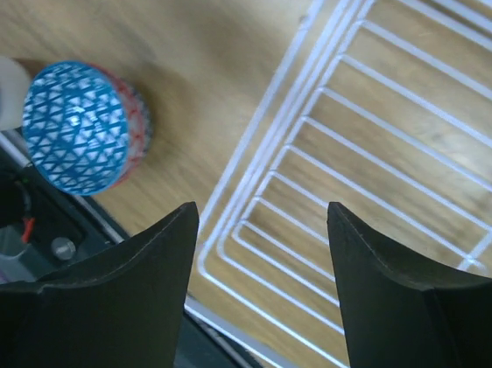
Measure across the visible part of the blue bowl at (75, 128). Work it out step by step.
Actual size: about 11.8 cm
Edges: (75, 62), (75, 193)
Size in the image = 193 - 62 = 131 px
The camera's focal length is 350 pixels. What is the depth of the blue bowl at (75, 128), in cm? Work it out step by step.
Distance from the camera = focal length * actual size / size in the image = 350 * 11.8 / 131 = 31.5 cm
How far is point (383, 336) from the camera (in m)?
0.073
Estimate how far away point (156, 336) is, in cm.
9.7
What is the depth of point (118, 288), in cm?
7.5
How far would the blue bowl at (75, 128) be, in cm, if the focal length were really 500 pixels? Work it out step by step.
Distance from the camera = focal length * actual size / size in the image = 500 * 11.8 / 131 = 45.0 cm
